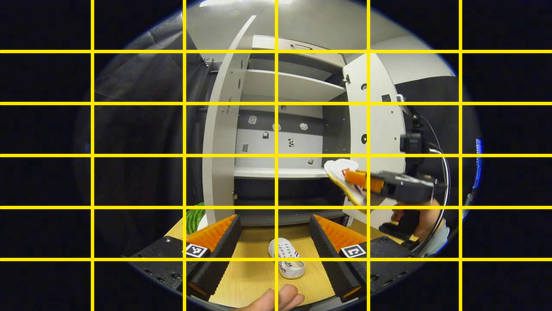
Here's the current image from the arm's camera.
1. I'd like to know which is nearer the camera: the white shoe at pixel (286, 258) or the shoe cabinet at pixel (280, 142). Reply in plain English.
Of the white shoe at pixel (286, 258) and the shoe cabinet at pixel (280, 142), the camera is closer to the white shoe.
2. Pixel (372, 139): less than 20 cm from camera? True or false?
False
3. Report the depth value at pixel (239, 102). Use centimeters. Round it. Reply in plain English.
The depth of pixel (239, 102) is 38 cm.
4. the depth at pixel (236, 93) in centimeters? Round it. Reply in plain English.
The distance between the lens and pixel (236, 93) is 32 cm.
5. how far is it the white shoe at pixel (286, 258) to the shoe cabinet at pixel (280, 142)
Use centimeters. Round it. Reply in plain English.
The straight-line distance between the white shoe at pixel (286, 258) and the shoe cabinet at pixel (280, 142) is 59 cm.
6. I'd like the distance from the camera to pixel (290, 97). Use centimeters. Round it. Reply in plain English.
The estimated depth of pixel (290, 97) from the camera is 70 cm.
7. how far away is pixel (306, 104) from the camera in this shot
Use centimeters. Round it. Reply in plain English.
The range from the camera to pixel (306, 104) is 73 cm.
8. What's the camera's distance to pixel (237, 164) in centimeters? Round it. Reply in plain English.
From the lens, pixel (237, 164) is about 66 cm away.
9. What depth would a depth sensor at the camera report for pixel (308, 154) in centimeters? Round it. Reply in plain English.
The distance between the lens and pixel (308, 154) is 75 cm.
